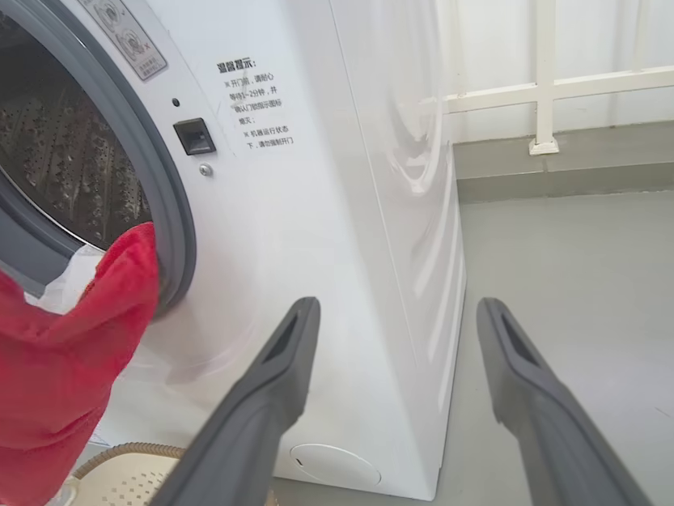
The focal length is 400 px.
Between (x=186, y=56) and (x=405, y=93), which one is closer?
(x=186, y=56)

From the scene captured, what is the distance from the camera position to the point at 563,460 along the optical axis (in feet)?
0.18

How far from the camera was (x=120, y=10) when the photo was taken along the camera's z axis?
24.0 centimetres

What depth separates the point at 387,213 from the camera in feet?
1.01

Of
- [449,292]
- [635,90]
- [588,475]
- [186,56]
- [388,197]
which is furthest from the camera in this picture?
[635,90]

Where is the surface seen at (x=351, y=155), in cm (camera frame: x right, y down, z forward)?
(0.9, -6.0, 25.0)

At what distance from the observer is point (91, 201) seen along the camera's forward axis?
26.55 inches

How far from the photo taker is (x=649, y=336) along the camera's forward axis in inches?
22.23

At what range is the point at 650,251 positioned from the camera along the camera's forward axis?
2.369 feet

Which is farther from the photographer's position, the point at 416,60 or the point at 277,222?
the point at 416,60

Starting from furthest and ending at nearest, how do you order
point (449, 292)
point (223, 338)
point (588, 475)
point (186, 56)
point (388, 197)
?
point (449, 292)
point (223, 338)
point (388, 197)
point (186, 56)
point (588, 475)

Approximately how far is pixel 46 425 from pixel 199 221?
172mm

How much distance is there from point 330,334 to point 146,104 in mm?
200

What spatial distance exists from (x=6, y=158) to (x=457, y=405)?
2.179 feet

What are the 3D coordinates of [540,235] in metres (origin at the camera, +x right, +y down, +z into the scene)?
(0.470, -0.040, 0.873)

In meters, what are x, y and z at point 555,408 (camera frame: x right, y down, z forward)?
(0.039, 0.028, 0.065)

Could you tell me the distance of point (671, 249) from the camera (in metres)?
0.71

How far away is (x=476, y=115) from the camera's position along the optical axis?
1.18 meters

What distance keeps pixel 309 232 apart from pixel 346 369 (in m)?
0.14

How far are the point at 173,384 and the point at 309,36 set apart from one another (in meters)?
0.38

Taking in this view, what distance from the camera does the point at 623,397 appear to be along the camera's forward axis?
49.9 centimetres

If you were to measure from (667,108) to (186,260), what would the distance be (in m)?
1.29
